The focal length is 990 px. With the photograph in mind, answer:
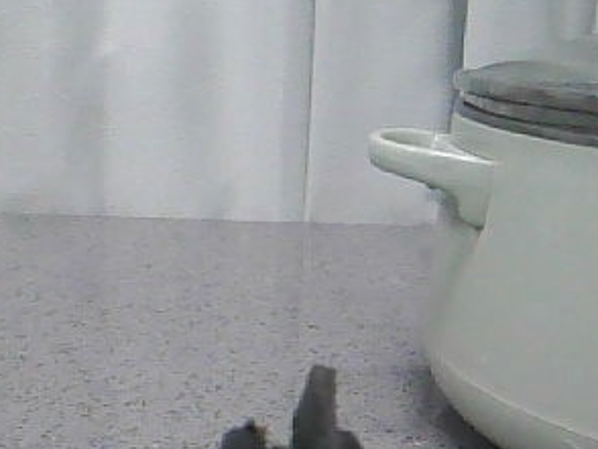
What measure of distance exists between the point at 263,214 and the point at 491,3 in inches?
9.32

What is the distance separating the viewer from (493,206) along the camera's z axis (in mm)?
356

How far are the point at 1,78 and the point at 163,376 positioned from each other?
37.4cm

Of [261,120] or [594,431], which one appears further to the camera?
[261,120]

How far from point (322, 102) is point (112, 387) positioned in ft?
1.247

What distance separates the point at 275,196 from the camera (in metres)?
0.794

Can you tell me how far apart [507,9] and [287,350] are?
0.378 metres

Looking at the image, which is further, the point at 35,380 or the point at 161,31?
the point at 161,31

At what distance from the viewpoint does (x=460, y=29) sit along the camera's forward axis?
2.534ft

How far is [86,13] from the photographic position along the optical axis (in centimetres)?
74.7

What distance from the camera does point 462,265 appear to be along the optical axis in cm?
37.5

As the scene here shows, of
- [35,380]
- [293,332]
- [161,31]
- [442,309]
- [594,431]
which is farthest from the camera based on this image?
[161,31]

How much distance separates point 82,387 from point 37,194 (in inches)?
14.21

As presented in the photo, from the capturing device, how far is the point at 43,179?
0.775 m

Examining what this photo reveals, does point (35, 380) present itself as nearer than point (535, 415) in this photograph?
No

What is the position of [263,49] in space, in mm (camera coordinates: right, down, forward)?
(-27, -132, 761)

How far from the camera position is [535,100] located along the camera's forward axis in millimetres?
338

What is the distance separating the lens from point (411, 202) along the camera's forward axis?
799mm

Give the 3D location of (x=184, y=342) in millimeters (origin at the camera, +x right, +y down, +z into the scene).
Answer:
(-59, 61, 510)

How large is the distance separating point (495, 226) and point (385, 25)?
1.424 feet

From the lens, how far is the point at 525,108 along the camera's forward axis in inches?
13.55

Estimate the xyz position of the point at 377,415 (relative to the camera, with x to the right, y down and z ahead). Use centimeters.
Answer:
(3.4, 8.3, 42.7)

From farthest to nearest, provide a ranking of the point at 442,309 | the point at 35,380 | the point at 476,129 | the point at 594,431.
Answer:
the point at 35,380
the point at 442,309
the point at 476,129
the point at 594,431
